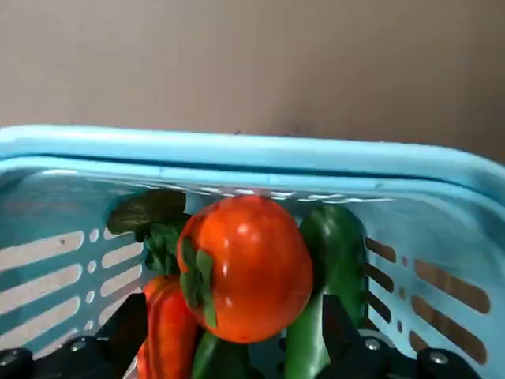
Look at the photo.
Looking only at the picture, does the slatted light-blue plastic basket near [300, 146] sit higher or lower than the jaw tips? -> higher
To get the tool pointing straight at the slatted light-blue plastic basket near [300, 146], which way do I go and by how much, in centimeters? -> 2.1 cm right, then 7.5 cm up
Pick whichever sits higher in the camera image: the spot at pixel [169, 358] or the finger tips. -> the finger tips
